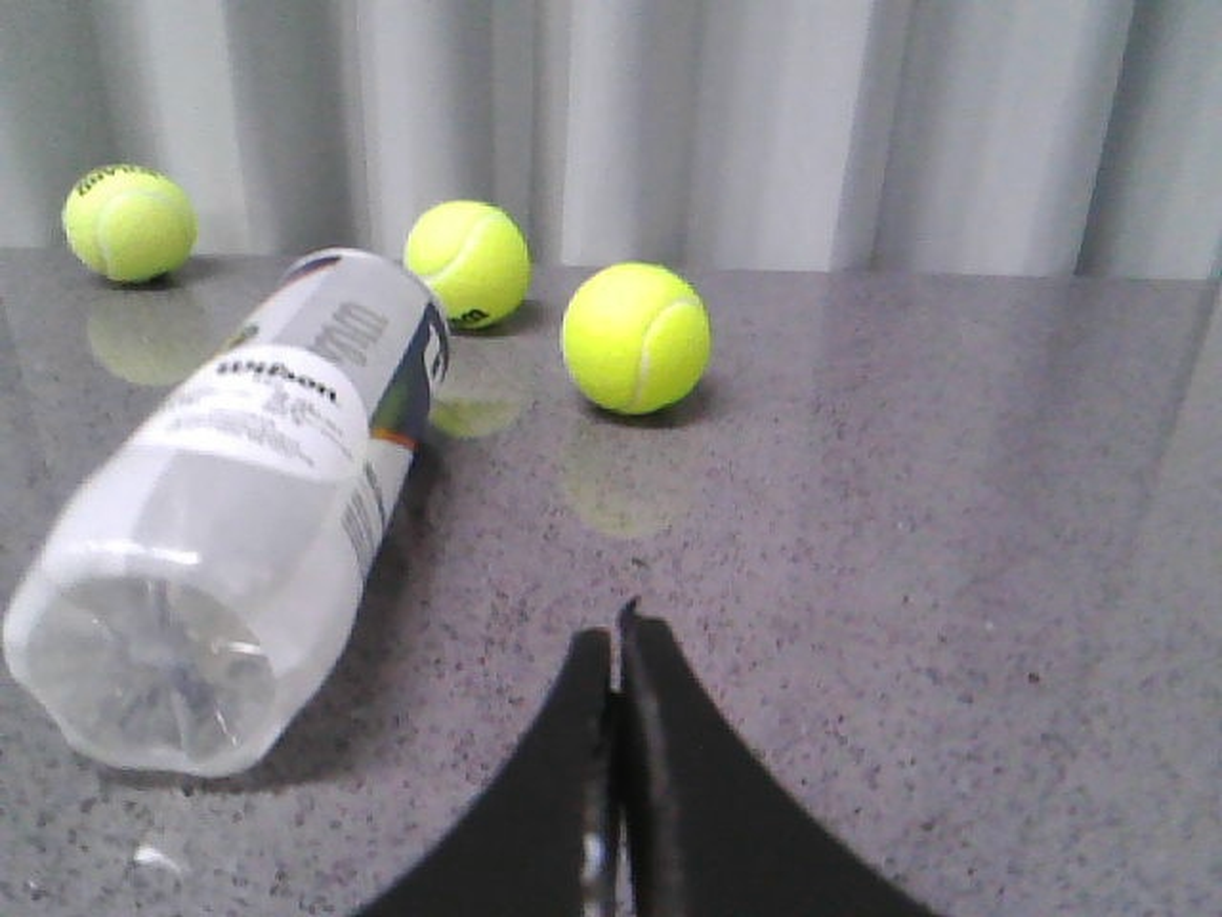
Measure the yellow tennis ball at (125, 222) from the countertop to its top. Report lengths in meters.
0.062 meters

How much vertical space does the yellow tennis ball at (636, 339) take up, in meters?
0.064 meters

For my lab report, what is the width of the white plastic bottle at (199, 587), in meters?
0.071 meters

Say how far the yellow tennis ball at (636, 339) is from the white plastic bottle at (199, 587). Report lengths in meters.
0.224 meters

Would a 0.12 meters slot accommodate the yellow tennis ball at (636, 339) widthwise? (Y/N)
Y

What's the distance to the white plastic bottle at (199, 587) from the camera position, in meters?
0.206 meters

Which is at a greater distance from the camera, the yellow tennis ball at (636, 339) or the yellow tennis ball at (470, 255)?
The yellow tennis ball at (470, 255)

